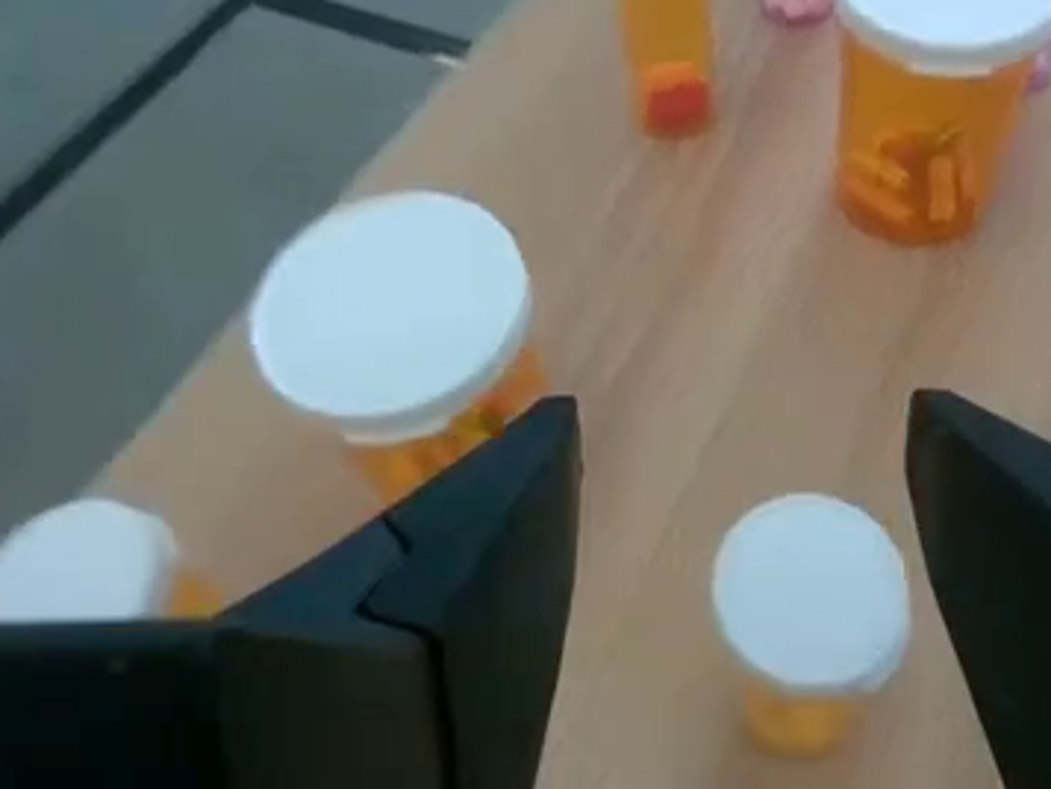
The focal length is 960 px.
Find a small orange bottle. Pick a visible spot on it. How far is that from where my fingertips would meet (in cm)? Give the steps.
Where the fingertips would meet: at (742, 438), depth ≈ 11.0 cm
Small orange bottle: at (811, 616), depth ≈ 12.7 cm
Ahead = object depth - fingertip depth = 12.7 - 11.0 = 1.7 cm
Right of the fingertips ≈ 1.1 cm
Down from the fingertips ≈ 2.7 cm
Straight-line distance = sqrt(ahead^2 + right^2 + down^2) = sqrt(1.7^2 + 1.1^2 + 2.7^2) = 3.4 cm
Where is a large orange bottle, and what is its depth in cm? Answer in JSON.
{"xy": [398, 342], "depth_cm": 15.2}
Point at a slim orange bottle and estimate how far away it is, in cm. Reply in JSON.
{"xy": [663, 1], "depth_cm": 23.0}
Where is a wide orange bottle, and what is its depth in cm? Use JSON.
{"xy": [946, 66], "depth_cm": 18.9}
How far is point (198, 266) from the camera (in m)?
1.54
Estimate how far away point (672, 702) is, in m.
0.18
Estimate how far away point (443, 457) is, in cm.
16.1
